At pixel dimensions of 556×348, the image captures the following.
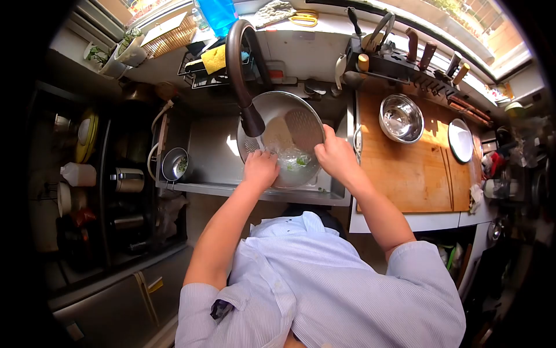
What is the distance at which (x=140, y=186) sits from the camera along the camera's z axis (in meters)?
0.878

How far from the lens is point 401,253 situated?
10.41 inches

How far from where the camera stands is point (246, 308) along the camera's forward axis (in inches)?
7.51

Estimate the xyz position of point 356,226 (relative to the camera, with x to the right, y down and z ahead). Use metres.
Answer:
(0.228, 0.164, 0.559)

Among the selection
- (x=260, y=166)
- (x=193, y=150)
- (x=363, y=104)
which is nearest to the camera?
(x=260, y=166)

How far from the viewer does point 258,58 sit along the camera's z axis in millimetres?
410

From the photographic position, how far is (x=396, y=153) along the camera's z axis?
536 mm

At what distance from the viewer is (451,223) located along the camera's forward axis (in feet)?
1.726

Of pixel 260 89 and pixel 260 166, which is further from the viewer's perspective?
pixel 260 89

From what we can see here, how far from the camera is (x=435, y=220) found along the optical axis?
1.783 feet

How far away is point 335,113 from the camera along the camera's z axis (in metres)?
0.676

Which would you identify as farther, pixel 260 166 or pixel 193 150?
pixel 193 150

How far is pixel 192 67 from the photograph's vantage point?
0.371 m

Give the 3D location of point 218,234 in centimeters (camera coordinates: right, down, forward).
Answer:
(-12.6, 10.3, 29.4)

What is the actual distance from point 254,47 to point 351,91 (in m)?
0.383

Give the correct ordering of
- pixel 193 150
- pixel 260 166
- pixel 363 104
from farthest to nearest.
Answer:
pixel 193 150
pixel 363 104
pixel 260 166

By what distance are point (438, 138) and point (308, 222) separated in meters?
0.642

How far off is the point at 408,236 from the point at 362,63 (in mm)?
418

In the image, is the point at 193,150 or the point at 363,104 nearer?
the point at 363,104

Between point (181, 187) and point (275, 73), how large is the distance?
1.831 feet

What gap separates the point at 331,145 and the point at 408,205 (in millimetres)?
437

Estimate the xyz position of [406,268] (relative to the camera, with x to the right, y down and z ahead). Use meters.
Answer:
(0.195, 0.149, 0.218)

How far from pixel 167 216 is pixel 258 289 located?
1278mm
